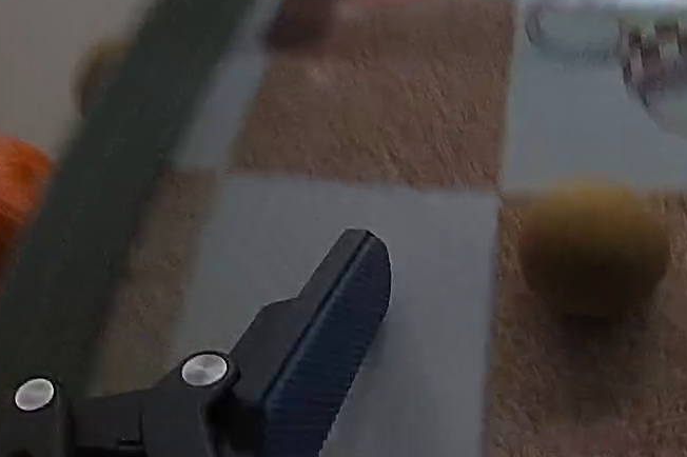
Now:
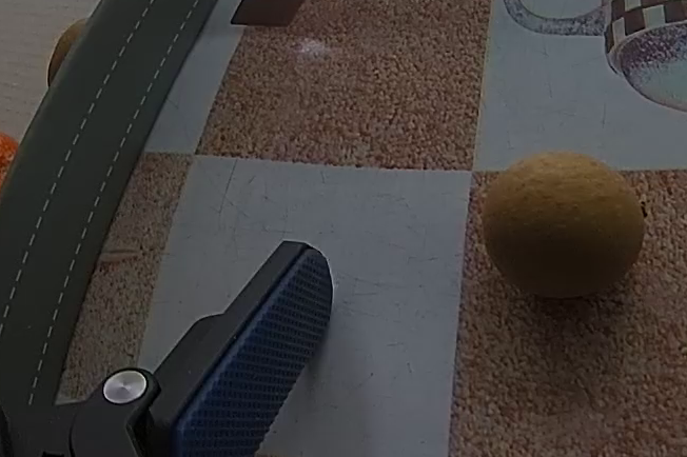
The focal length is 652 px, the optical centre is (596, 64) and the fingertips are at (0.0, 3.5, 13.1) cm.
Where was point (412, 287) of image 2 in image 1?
[442, 301]
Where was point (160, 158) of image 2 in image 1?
[189, 173]
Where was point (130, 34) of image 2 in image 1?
[156, 51]
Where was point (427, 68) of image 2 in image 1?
[452, 93]
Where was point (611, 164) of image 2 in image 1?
[632, 186]
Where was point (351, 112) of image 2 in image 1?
[380, 134]
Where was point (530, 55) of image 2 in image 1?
[552, 82]
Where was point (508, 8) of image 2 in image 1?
[530, 38]
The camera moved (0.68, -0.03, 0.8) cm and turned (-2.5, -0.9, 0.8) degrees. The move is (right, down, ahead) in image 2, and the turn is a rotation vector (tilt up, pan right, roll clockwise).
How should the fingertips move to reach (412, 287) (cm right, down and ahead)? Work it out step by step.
In image 1: (442, 301)
Lens distortion: noticeable, but triangulation still works here
Corrected for the turn = (442, 301) rotated by (2.5, 0.9, -0.8) degrees = (458, 271)
Disparity in x = 458 - 412 = 46 px
Pixels from centre = 458 - 596 = -138 px
Depth = (focal length × move right - pixels from centre × move ahead) / disparity = (652 × 0.68 - (-138) × 0.8) / 46 = (443.36 - (-110.4)) / 46 = 553.76 / 46 = 12.0 cm
Right of the camera ≈ -3.6 cm
Down from the camera ≈ 4.4 cm
From the fingertips = (right, down, depth) - fingertips = (-3.6, 4.4, 12.0) - (0.0, 3.5, 13.1) = (-3.6, 0.9, -1.1) cm
Between the fingers? maybe
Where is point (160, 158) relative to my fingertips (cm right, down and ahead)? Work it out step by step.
In image 1: (189, 173)
Lens distortion: too large to triangulate
Estimated depth ≈ 12.5 cm
Right of the camera ≈ -10.1 cm
Down from the camera ≈ 2.2 cm
From the fingertips = (right, down, depth) - fingertips = (-10.1, 2.2, 12.5) - (0.0, 3.5, 13.1) = (-10.1, -1.3, -0.6) cm
Between the fingers? no
